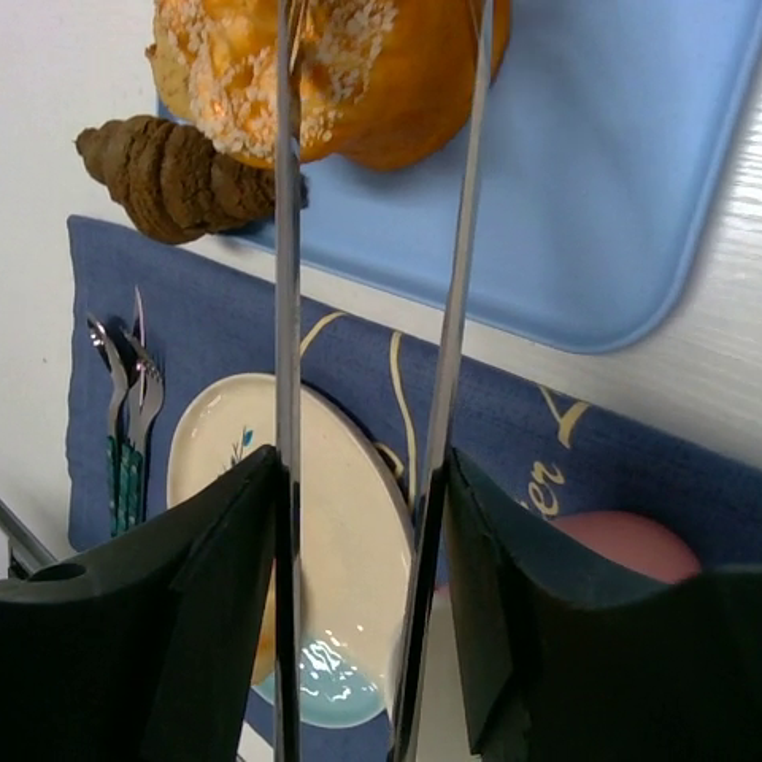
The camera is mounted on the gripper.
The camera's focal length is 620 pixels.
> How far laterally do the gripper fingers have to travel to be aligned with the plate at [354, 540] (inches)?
Left by 0.5 in
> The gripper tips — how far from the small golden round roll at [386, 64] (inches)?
Approximately 5.1 in
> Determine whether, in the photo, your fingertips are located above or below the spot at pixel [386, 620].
Above
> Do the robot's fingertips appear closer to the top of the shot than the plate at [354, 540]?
Yes
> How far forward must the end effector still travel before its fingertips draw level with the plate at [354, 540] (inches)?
Approximately 2.4 in
